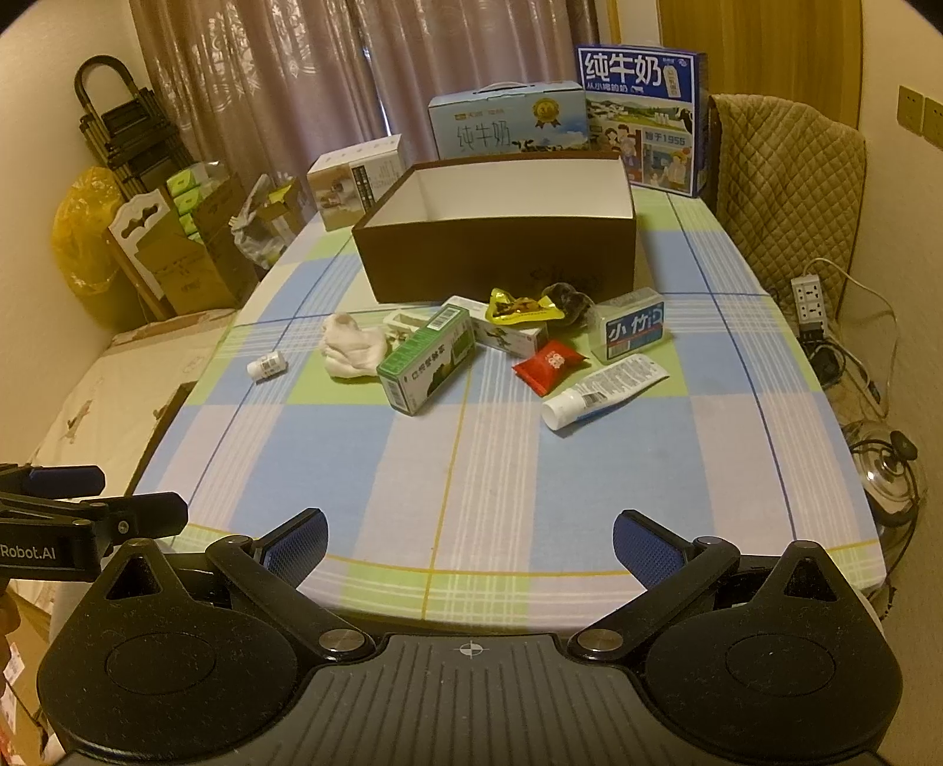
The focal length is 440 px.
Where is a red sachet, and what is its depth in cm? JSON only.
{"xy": [545, 368], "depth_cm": 43.3}
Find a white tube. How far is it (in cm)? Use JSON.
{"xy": [613, 384], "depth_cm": 41.0}
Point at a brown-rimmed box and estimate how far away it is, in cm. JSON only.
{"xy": [466, 227], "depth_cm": 47.1}
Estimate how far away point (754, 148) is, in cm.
63.9
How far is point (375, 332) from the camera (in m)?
0.497
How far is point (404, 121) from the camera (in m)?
1.426
